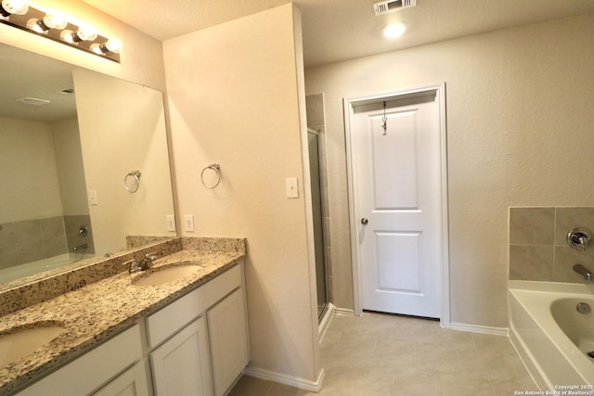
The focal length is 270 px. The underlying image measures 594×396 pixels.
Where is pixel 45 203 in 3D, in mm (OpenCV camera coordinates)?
(-1241, 28, 1338)

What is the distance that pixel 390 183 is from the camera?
2.42 meters

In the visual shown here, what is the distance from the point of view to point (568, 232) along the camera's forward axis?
1.93m

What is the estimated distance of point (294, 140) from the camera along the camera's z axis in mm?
1599

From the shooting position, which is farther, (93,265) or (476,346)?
(476,346)

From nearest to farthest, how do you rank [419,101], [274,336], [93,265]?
[93,265] < [274,336] < [419,101]

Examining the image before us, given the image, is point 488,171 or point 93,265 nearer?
point 93,265

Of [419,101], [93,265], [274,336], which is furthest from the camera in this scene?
[419,101]

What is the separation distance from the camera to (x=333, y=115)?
2451 mm

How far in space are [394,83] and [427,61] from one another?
0.27 m

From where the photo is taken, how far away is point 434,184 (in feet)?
7.47

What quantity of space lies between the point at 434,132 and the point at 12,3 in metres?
2.61

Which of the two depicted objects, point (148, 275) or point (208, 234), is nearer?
point (148, 275)

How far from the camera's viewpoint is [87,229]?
150 centimetres

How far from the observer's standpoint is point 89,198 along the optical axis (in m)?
1.51

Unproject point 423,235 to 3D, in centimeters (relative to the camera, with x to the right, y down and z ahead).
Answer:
(111, 33, 238)

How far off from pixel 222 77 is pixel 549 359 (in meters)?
2.58

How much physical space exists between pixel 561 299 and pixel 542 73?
5.23 ft

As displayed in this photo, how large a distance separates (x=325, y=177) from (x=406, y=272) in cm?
114

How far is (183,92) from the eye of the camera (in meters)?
1.85

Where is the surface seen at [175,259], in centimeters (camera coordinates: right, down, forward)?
(-78, 39, 174)

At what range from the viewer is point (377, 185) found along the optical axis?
8.07ft

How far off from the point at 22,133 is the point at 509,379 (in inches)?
119
